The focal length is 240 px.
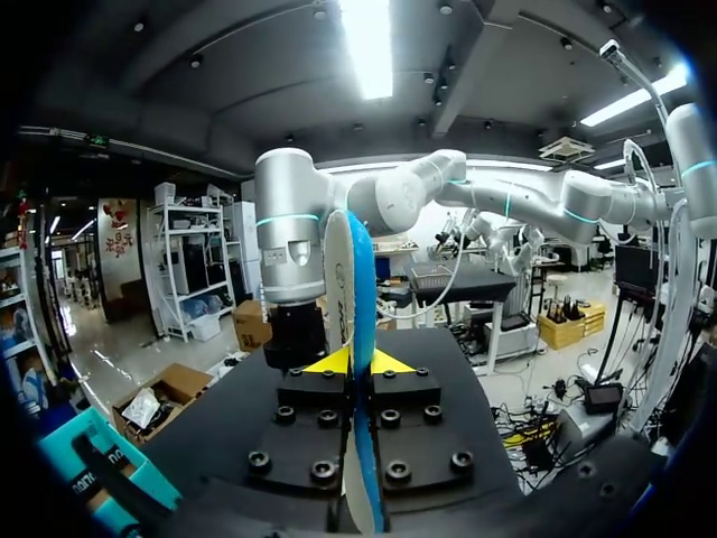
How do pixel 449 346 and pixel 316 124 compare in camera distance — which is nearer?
pixel 449 346

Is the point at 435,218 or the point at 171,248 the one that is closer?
the point at 171,248

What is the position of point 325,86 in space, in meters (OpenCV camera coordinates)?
(-0.516, -2.575, 2.730)

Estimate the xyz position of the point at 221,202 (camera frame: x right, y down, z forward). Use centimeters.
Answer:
(-239.4, -104.7, 346.7)

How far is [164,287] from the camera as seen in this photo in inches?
93.76

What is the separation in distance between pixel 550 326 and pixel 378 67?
2.771m

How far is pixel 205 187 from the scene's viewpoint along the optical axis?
368.8cm

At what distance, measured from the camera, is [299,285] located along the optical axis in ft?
1.035

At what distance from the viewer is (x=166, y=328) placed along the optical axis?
7.720 feet

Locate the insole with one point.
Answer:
(355, 281)

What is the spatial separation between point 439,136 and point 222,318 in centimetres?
511.6

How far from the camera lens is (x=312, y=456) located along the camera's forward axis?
4.8 cm

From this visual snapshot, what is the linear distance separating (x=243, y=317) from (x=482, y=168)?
5290 mm

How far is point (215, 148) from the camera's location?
10.178 ft

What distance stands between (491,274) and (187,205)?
3585 millimetres

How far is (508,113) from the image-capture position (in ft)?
10.505

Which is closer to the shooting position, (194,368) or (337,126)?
(194,368)

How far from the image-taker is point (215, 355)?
2058mm
